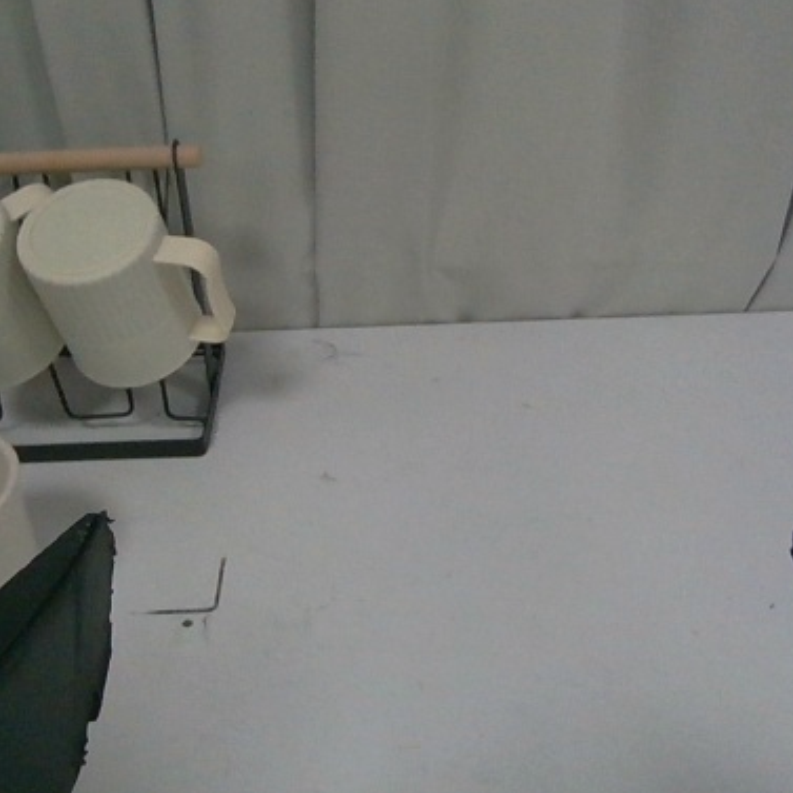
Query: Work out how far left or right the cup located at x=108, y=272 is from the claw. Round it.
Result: Left 5 in
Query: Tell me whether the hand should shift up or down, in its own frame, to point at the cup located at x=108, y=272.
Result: Down
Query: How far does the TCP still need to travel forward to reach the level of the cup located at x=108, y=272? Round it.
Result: 12 in
